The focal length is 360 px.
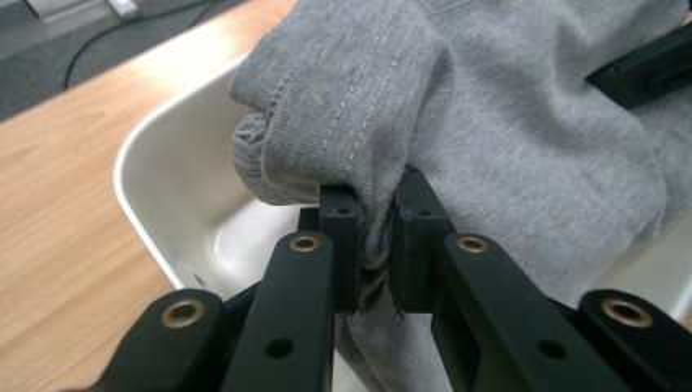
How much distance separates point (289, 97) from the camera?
3.77 inches

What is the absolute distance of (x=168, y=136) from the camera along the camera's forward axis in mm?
170

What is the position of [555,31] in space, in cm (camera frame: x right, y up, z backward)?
(8.6, 6.7, -14.4)

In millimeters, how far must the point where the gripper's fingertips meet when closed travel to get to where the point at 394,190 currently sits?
13

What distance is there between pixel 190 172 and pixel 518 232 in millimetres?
163

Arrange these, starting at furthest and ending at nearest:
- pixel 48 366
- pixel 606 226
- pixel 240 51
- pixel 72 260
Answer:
pixel 240 51 > pixel 72 260 > pixel 48 366 > pixel 606 226

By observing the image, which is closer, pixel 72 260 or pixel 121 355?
pixel 121 355

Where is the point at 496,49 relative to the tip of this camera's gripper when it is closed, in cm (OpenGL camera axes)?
(4.9, 5.9, -2.6)

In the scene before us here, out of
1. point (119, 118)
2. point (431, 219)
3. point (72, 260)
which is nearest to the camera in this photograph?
point (431, 219)

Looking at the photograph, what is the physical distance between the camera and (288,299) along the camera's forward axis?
0.059 meters

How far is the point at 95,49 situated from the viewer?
1.212 meters

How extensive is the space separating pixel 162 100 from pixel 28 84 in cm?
124.2

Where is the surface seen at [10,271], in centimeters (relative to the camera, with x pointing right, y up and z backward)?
(-20.8, -4.7, -21.8)

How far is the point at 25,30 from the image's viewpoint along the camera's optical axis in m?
1.245

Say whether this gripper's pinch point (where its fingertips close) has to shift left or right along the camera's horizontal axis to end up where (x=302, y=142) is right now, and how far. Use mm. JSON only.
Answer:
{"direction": "left", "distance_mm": 21}

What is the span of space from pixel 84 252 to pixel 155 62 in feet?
0.568

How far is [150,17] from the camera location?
51.09 inches

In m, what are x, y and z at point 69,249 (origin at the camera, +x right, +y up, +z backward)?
(-0.178, -0.034, -0.226)

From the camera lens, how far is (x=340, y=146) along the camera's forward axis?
9.3 centimetres

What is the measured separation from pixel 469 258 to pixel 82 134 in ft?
1.008

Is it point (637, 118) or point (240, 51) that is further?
point (240, 51)

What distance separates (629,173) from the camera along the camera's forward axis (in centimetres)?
14.7

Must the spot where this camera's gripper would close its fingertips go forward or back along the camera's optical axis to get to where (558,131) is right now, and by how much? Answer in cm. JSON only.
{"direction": "forward", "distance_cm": 3.6}

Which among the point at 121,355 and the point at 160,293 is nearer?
the point at 121,355

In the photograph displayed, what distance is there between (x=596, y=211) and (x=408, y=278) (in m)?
0.100

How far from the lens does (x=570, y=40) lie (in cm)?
14.6

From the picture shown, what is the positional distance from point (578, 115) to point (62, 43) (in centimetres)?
160.4
